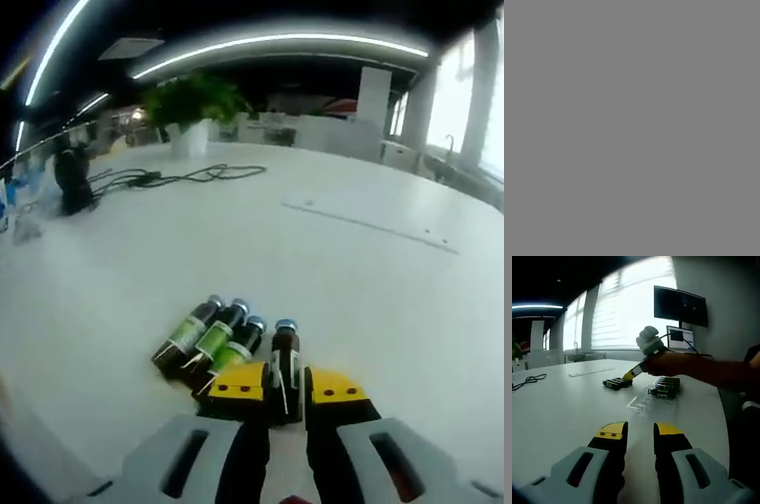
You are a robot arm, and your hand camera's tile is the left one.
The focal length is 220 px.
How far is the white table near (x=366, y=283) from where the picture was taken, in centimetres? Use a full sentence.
In camera coordinates, the white table near (x=366, y=283) has a depth of 18.6 cm.
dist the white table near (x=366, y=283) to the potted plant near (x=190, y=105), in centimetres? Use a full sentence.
The direct distance between the white table near (x=366, y=283) and the potted plant near (x=190, y=105) works out to 68.2 cm.
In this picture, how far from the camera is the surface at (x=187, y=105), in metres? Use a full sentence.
The surface at (x=187, y=105) is at a depth of 0.555 m.
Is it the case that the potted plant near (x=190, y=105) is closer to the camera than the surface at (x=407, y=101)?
yes
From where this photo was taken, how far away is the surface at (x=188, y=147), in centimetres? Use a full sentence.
Along the camera's viewing axis, the surface at (x=188, y=147) is 68.1 cm out.
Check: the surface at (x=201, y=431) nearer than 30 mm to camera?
no
